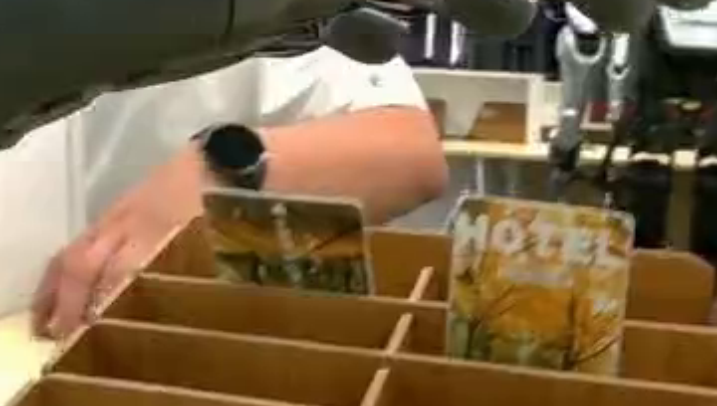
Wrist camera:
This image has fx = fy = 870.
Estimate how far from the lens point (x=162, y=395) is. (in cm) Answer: Approx. 25 cm
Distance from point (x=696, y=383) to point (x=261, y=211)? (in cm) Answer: Approx. 14 cm
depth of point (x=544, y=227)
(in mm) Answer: Approx. 251 mm
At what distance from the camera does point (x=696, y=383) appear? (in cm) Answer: Approx. 24 cm
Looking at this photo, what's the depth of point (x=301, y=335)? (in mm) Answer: Approx. 282 mm
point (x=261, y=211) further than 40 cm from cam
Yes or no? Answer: No
